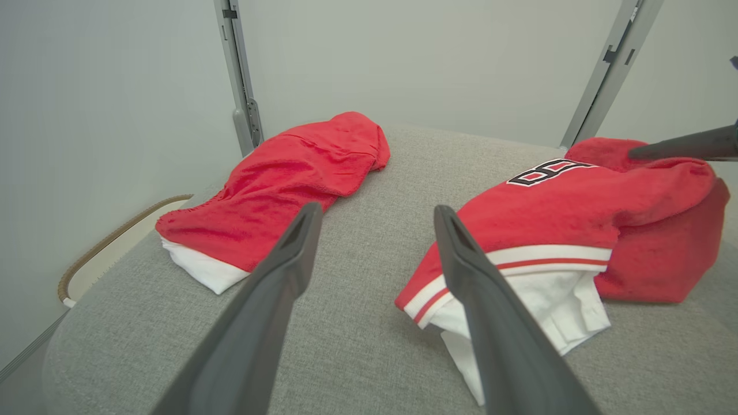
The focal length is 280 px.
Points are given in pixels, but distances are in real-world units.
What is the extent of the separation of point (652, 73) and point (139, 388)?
1.016 metres

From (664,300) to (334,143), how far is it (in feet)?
1.085

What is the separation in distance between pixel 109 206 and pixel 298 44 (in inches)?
24.19

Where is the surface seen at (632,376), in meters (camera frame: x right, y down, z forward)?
(0.174, 0.117, 0.174)

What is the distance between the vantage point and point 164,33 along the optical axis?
55.5cm

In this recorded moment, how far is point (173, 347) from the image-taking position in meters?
0.187

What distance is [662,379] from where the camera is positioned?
172 mm

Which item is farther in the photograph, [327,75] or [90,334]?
[327,75]

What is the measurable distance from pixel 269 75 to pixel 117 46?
0.434 metres

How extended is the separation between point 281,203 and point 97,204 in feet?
1.585

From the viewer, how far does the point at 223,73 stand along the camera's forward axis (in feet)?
2.432

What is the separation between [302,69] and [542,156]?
0.705 metres

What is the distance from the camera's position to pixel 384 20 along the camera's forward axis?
714mm

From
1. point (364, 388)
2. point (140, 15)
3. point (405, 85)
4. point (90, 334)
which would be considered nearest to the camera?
point (364, 388)

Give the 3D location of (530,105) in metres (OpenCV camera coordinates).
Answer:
(0.430, -0.247, 0.737)

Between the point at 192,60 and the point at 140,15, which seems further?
the point at 192,60

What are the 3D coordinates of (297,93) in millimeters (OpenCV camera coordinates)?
(-225, -332, 884)

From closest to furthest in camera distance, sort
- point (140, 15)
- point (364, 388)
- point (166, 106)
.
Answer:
point (364, 388) < point (140, 15) < point (166, 106)

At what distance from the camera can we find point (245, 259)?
223 millimetres

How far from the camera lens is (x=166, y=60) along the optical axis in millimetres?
573

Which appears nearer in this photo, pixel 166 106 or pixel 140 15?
pixel 140 15

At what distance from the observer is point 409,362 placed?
182mm

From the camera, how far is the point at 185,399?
4.9 centimetres
